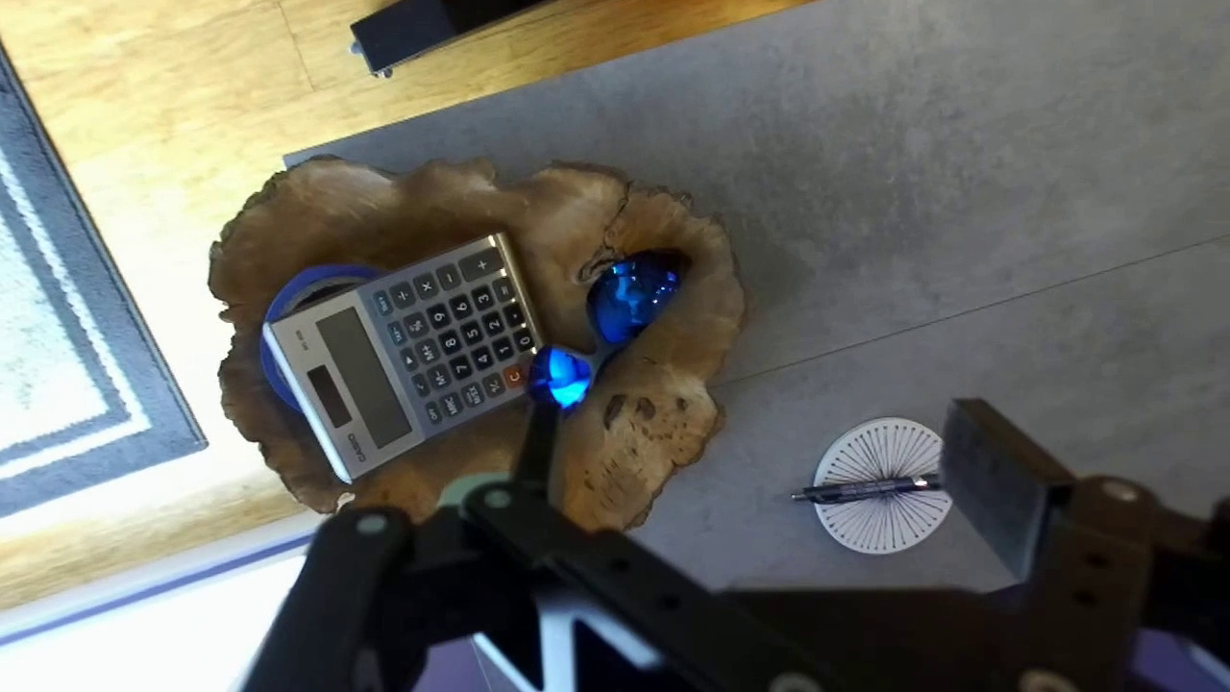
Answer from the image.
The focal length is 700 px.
Q1. If I push the white coaster at (879,533) from its left side, will it move toward the centre or away from the centre of the photo?
A1. Away from the centre

Q2. Does the white coaster at (879,533) come after or before the image centre in a left-to-right scan?
A2. After

